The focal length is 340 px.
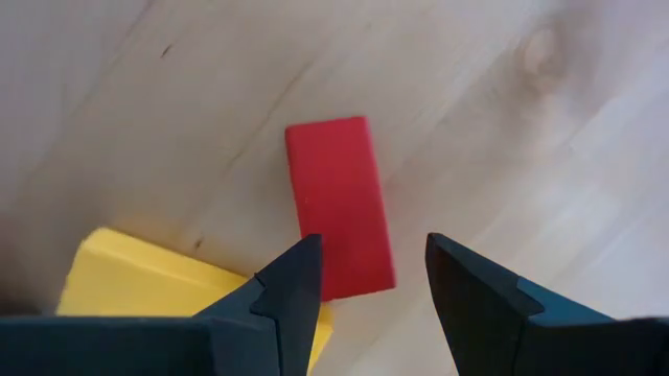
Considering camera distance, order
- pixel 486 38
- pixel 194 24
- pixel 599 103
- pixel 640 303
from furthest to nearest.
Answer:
1. pixel 640 303
2. pixel 599 103
3. pixel 486 38
4. pixel 194 24

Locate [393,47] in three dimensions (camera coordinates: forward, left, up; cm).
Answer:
(12.4, -2.1, 5.3)

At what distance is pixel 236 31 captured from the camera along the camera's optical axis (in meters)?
0.112

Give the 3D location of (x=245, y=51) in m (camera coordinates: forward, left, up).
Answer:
(0.115, 0.032, 0.048)

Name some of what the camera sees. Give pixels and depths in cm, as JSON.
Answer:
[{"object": "yellow block", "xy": [137, 282], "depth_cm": 12.4}, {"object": "small red rectangular block", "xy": [340, 205], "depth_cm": 12.3}]

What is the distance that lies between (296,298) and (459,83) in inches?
4.23

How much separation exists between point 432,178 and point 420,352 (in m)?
0.102

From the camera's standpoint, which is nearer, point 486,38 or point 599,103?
point 486,38

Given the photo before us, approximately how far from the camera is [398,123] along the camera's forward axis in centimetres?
13.5

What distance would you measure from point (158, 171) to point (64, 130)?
3.2cm

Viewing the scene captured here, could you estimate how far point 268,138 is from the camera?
12.7 centimetres

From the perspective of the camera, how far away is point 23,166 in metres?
0.114

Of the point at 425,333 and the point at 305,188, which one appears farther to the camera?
the point at 425,333

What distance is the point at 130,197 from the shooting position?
12.5cm

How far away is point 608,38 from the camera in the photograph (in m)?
0.139

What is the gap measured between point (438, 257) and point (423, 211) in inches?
2.55

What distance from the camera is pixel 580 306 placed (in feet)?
0.202

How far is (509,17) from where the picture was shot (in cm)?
12.8
